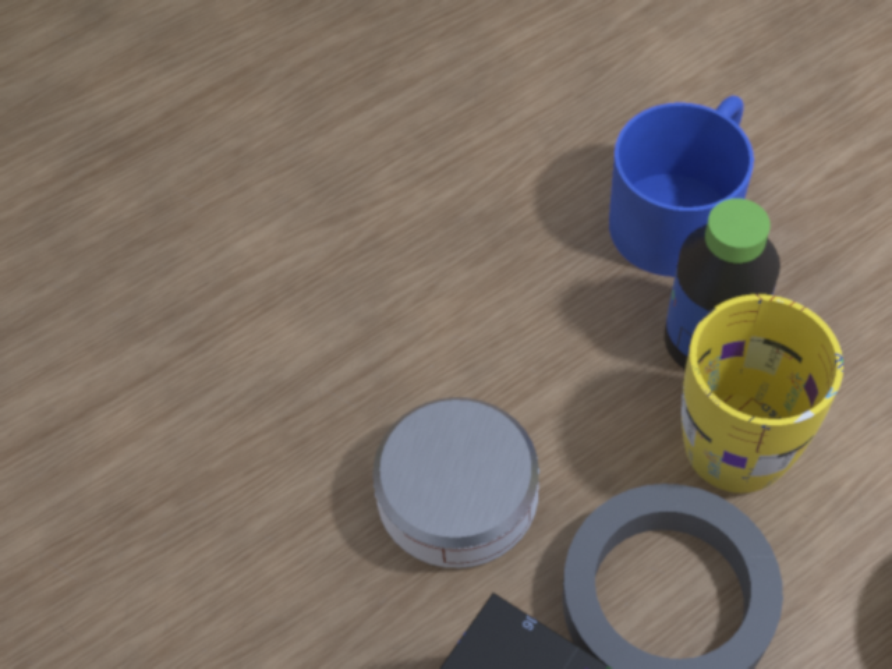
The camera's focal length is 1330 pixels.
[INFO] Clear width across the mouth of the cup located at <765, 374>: 66 mm
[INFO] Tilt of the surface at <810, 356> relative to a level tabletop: 88 deg
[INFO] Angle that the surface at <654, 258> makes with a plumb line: 1 deg
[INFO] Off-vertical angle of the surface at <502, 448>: 90 deg
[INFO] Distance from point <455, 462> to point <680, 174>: 248 mm
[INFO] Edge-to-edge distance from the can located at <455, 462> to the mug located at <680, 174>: 135 mm
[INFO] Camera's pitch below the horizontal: 59 deg
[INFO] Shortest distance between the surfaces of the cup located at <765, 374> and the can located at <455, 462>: 77 mm
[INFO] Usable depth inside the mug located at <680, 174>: 61 mm
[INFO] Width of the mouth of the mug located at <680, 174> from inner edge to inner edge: 72 mm
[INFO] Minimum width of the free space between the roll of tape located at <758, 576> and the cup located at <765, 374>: 12 mm
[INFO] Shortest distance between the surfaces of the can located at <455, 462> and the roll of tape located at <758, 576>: 26 mm
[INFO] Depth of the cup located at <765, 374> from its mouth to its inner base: 85 mm
